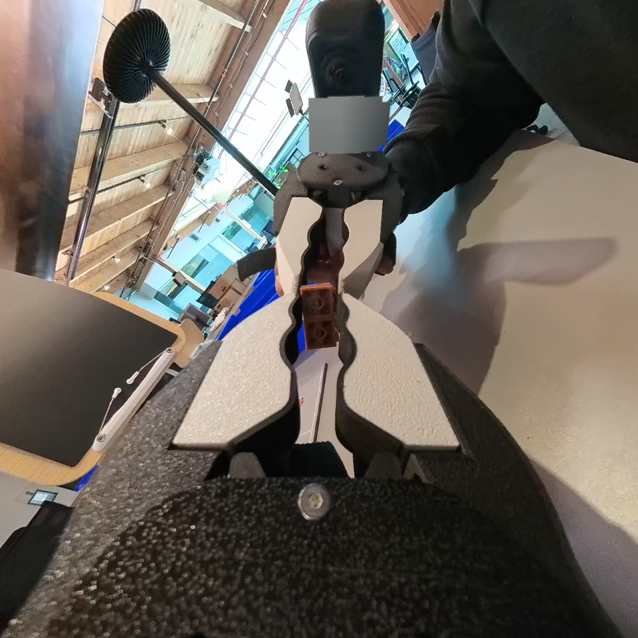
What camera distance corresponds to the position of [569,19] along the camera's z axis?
0.166 metres

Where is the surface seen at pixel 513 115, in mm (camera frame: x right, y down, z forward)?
(241, -252, 332)

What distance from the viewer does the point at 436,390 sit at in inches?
2.99

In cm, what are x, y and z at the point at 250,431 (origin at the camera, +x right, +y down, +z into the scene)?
(-1.7, 2.7, 6.5)

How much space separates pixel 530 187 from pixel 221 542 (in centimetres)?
35.7

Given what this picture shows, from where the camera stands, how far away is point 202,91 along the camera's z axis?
15.050 ft

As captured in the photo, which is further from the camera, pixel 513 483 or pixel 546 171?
pixel 546 171

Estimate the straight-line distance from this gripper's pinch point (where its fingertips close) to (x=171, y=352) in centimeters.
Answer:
54.7

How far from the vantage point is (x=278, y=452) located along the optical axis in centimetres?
7.4

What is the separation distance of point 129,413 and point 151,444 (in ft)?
1.823

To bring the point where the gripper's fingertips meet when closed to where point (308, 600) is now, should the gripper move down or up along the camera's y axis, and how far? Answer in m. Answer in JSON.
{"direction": "down", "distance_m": 0.051}

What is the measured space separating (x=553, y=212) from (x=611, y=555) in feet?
0.762

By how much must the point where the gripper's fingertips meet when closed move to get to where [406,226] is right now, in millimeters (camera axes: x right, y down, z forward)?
(144, -139, 293)

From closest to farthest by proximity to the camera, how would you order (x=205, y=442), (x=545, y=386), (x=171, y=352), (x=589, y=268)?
(x=205, y=442), (x=545, y=386), (x=589, y=268), (x=171, y=352)

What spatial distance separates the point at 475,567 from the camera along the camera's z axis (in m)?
0.041

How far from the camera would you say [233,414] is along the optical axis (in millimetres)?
69

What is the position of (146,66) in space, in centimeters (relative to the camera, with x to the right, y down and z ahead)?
(-81.1, -118.7, 125.9)

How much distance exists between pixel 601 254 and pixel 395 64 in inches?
219.57

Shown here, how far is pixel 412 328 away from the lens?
0.269m

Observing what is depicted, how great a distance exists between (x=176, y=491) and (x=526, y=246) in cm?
27.9

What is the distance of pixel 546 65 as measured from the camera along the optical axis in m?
0.198

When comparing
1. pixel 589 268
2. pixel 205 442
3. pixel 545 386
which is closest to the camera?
pixel 205 442

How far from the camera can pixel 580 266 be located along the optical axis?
0.178 m

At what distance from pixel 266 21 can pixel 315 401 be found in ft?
20.891

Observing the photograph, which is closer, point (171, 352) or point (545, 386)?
point (545, 386)

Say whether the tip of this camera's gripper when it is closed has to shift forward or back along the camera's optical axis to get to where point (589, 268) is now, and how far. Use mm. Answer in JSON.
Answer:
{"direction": "forward", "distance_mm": 30}
